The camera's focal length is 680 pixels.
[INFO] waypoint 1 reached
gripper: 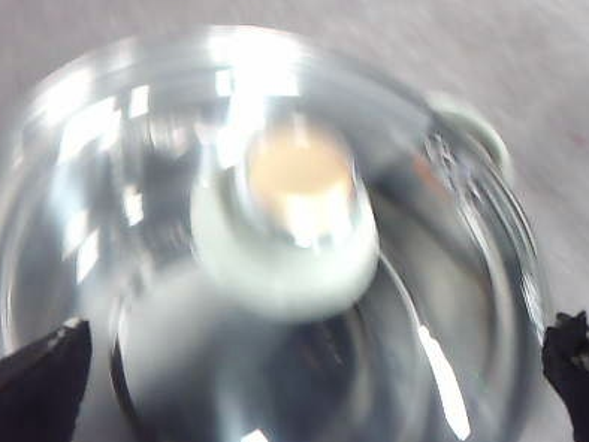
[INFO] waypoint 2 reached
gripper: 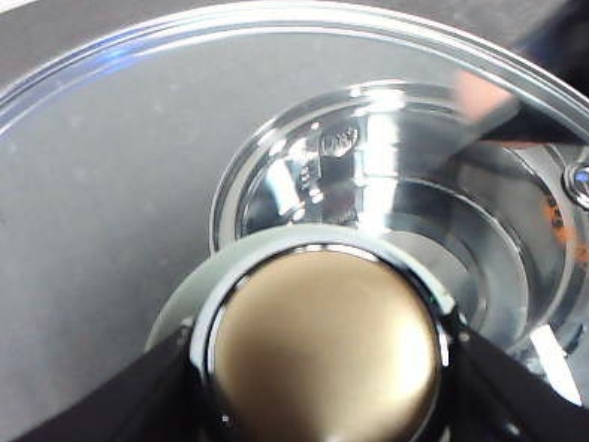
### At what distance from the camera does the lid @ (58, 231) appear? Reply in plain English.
From the look of it, the lid @ (58, 231) is 522mm from the camera.

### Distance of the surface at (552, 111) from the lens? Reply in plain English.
The camera sees the surface at (552, 111) at a depth of 215mm.

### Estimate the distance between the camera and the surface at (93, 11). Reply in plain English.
The depth of the surface at (93, 11) is 765mm.

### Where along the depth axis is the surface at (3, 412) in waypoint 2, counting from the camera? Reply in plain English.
The surface at (3, 412) in waypoint 2 is at a depth of 490mm.

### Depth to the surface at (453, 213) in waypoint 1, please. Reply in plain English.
The surface at (453, 213) in waypoint 1 appears at a camera distance of 323mm.

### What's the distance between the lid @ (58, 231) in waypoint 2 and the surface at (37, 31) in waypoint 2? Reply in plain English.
The actual distance between the lid @ (58, 231) in waypoint 2 and the surface at (37, 31) in waypoint 2 is close to 329mm.

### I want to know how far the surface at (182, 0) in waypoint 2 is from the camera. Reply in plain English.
The camera's distance to the surface at (182, 0) in waypoint 2 comes out to 766mm.

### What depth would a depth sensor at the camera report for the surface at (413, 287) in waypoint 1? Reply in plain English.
The camera is separated from the surface at (413, 287) in waypoint 1 by 371mm.

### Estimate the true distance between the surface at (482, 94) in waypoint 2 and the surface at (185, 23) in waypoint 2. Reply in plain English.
The estimated distance from the surface at (185, 23) in waypoint 2 to the surface at (482, 94) in waypoint 2 is 98mm.

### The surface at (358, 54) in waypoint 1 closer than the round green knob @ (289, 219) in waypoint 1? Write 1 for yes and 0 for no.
0

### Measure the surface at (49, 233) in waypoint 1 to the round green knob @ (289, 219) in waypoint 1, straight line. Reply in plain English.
Measured in 3D, the distance from the surface at (49, 233) in waypoint 1 to the round green knob @ (289, 219) in waypoint 1 is 120mm.

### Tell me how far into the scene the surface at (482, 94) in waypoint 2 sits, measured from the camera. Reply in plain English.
The camera's distance to the surface at (482, 94) in waypoint 2 comes out to 222mm.

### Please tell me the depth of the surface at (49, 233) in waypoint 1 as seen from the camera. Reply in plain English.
The z-distance from the camera to the surface at (49, 233) in waypoint 1 is 290mm.

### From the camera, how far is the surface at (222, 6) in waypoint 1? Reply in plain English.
Looking through the camera, the surface at (222, 6) in waypoint 1 is about 551mm away.

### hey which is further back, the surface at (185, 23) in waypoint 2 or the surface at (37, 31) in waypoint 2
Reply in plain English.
Comparing the surface at (185, 23) in waypoint 2 with the surface at (37, 31) in waypoint 2, the object at greater depth is the surface at (37, 31) in waypoint 2.

